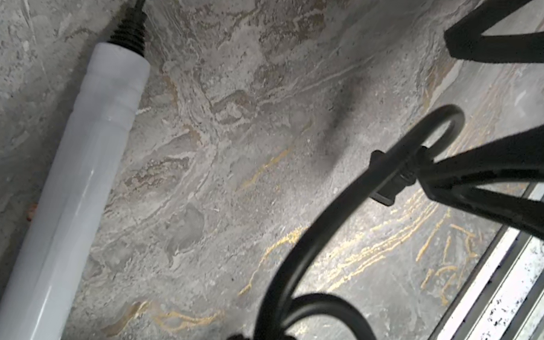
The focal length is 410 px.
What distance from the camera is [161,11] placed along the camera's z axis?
256 mm

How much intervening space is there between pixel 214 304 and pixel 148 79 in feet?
0.451

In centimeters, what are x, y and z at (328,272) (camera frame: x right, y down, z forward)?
(3.7, 6.2, 27.7)

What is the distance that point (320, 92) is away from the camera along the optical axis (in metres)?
0.274

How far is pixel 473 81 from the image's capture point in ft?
0.963

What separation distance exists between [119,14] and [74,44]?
1.29 inches

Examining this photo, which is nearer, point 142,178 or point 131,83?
point 131,83

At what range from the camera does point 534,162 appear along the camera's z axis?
14.1cm

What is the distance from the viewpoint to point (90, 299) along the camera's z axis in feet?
0.829

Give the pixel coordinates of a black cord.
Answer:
[297,253]

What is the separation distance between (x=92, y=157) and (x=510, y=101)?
287mm

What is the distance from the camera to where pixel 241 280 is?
0.878 feet

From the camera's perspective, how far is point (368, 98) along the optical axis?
0.280m

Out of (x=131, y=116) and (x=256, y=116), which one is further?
(x=256, y=116)

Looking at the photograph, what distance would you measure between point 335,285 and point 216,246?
8.3 centimetres

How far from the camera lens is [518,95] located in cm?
30.0

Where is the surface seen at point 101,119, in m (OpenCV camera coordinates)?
(-0.094, -0.027, 0.220)

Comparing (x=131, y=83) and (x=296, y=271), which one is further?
(x=131, y=83)
